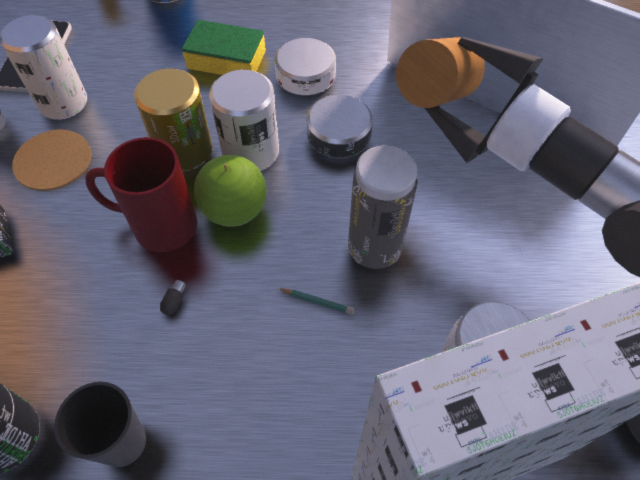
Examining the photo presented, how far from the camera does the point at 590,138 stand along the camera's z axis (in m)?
0.518

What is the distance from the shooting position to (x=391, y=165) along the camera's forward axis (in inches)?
22.40

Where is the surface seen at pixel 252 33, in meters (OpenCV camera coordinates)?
(-0.095, -0.292, 0.836)

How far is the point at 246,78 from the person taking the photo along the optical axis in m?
0.687

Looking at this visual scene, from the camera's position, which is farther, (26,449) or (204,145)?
(204,145)

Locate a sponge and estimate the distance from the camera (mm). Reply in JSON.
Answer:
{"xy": [223, 48], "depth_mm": 820}

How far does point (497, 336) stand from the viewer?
322 mm

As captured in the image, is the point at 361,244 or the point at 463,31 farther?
the point at 463,31

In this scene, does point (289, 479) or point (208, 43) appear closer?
point (289, 479)

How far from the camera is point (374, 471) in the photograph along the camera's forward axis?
0.413m

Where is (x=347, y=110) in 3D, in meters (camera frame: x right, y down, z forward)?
(0.035, -0.167, 0.762)

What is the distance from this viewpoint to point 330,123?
0.750m

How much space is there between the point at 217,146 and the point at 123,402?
14.26 inches

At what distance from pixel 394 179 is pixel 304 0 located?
0.499 m

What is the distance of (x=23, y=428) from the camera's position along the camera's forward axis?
54.9 cm

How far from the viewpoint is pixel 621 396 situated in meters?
0.305

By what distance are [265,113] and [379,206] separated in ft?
0.640

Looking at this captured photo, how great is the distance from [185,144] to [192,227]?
0.333ft
